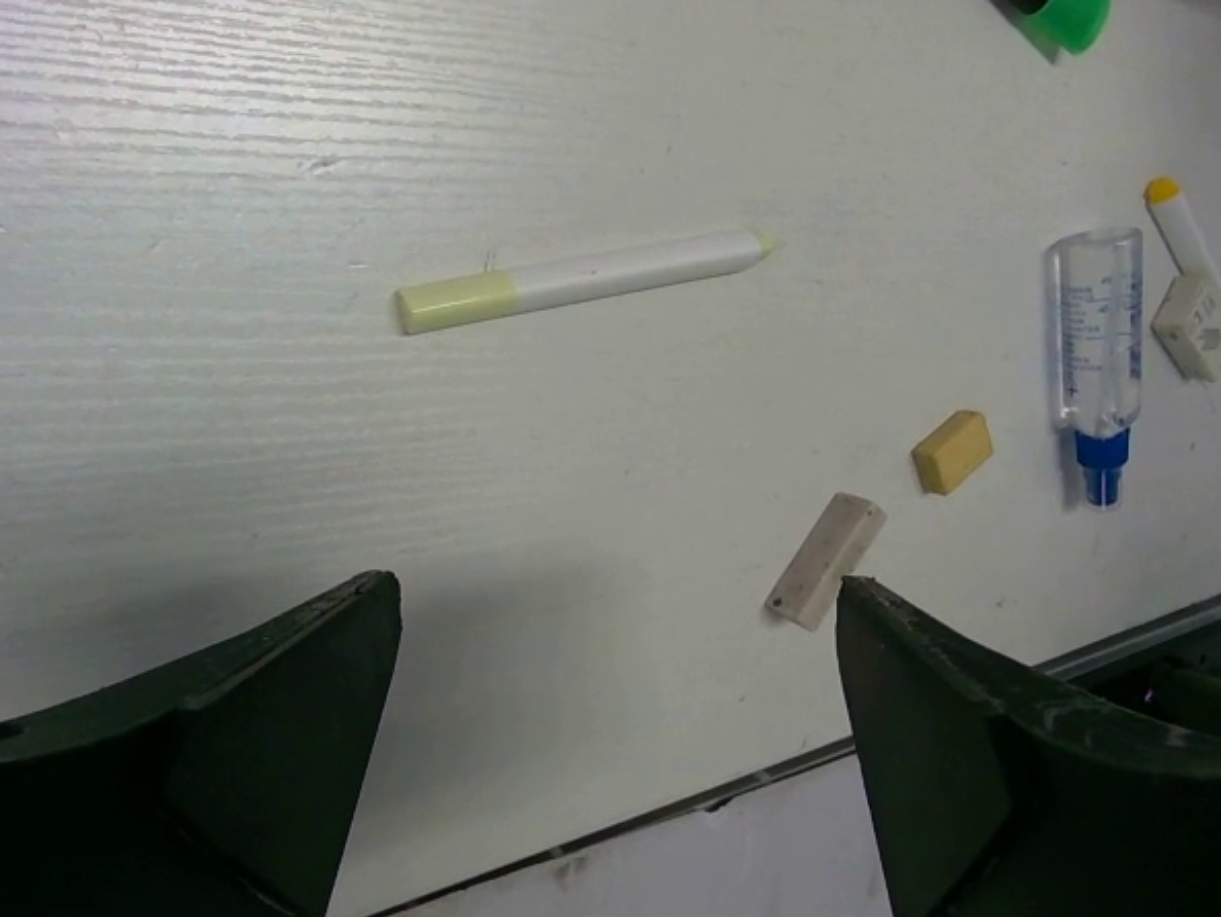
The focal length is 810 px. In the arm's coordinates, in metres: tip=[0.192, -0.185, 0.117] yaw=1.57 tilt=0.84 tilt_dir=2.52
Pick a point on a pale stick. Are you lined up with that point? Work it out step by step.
Pale stick: at (586, 278)
Spot straight below the gripper: (429, 488)
Gap right in the picture ≈ 0.050 m
Gap up in the picture ≈ 0.060 m
Picture right, in the arm's axes = (cos(yaw), sin(yaw)) = (cos(1.57), sin(1.57)) = (0.001, 1.000)
Picture up, in the arm's axes = (-sin(yaw), cos(yaw)) = (-1.000, 0.001)
Move = gap right × picture right + gap up × picture up = 0.050 × (0.001, 1.000) + 0.060 × (-1.000, 0.001) = (-0.060, 0.050) m
Goal = tip + move = (0.192, -0.185) + (-0.060, 0.050) = (0.132, -0.135) m
Distance to move = √((-0.060)² + 0.050²) = 0.078 m
Lined up (within 0.02 m)? 0.078 ≥ 0.02, so no
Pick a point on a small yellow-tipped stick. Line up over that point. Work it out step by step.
Small yellow-tipped stick: at (1180, 223)
Spot straight below the gripper: (429, 488)
Gap right in the picture ≈ 0.366 m
Gap up in the picture ≈ 0.092 m
Picture right, in the arm's axes = (cos(yaw), sin(yaw)) = (cos(1.57), sin(1.57)) = (0.001, 1.000)
Picture up, in the arm's axes = (-sin(yaw), cos(yaw)) = (-1.000, 0.001)
Move = gap right × picture right + gap up × picture up = 0.366 × (0.001, 1.000) + 0.092 × (-1.000, 0.001) = (-0.092, 0.366) m
Goal = tip + move = (0.192, -0.185) + (-0.092, 0.366) = (0.100, 0.181) m
Distance to move = √((-0.092)² + 0.366²) = 0.377 m
Already lined up (within 0.02 m)? 0.377 ≥ 0.02, so no
